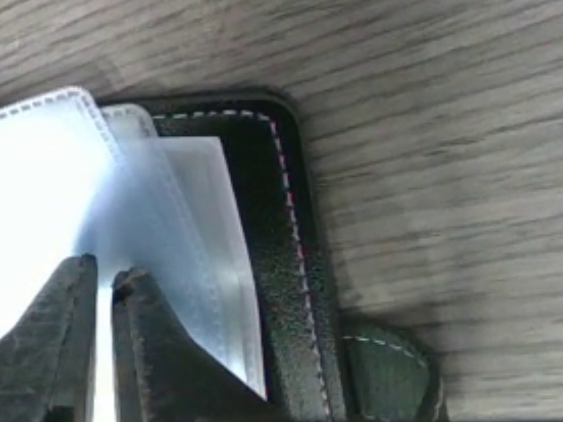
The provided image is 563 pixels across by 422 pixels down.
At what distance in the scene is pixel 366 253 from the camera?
0.440 ft

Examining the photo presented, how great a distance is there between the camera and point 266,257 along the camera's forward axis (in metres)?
0.134

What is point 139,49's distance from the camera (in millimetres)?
124

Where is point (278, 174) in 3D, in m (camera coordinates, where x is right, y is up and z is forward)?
(-0.001, 0.005, 0.125)

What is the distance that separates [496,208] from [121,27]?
57mm

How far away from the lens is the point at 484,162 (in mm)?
120

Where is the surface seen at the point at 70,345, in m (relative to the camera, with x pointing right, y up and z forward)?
(-0.026, -0.016, 0.106)

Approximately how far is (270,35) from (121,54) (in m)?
0.023

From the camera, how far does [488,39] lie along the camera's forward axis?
0.363ft

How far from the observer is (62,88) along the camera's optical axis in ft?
0.432

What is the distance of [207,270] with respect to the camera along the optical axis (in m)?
0.138

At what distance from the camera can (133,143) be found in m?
0.130

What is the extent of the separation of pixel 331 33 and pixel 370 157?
1.9 centimetres

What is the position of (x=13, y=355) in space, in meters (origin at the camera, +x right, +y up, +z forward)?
(-0.030, -0.016, 0.097)

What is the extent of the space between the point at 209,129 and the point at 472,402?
0.060 m

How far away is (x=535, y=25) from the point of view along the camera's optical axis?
108 millimetres

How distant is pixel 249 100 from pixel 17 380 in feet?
0.168
